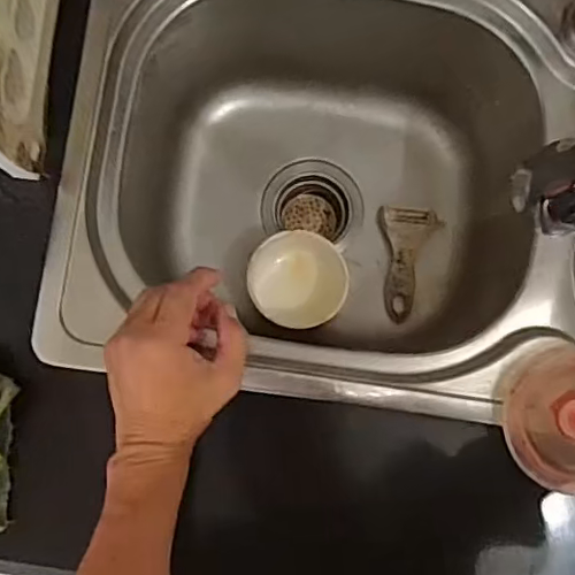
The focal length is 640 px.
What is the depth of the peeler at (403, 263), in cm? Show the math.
Edges: (411, 208), (399, 324)
Real size ≈ 12.4 cm
Apparent size = sqrt((411 - 399)^2 + (324 - 208)^2) = 117 px
Distance = focal length * real size / apparent size = 640 * 12.4 / 117 = 67.8 cm
